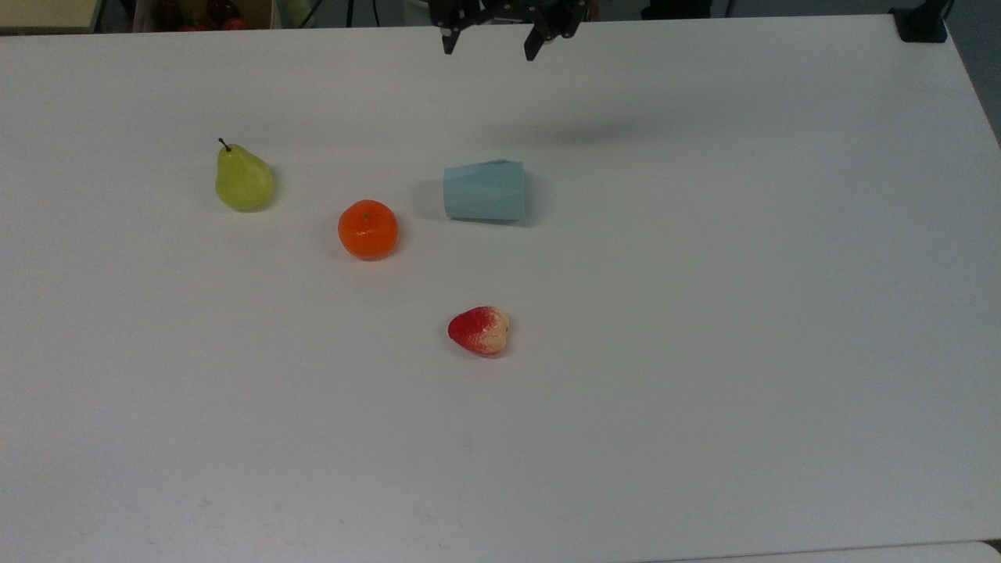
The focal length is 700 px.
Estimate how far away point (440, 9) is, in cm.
65.4
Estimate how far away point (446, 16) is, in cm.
66.2
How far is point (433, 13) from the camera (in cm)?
67.1
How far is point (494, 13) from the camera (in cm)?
66.2
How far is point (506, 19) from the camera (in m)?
0.68
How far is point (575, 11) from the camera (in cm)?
68.3
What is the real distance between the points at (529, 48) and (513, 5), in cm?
9.0
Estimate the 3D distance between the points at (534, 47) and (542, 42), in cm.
1.3
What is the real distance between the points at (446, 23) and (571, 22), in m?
0.12
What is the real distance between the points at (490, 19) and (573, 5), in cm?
8.4
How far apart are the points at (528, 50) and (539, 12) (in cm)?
8.6
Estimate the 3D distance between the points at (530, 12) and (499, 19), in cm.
3.4
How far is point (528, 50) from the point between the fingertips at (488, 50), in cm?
4.4
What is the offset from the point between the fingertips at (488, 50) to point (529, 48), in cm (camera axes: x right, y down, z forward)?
4.4, -0.4, 0.6
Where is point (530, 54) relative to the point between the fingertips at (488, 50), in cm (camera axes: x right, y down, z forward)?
4.5, 0.3, 0.4
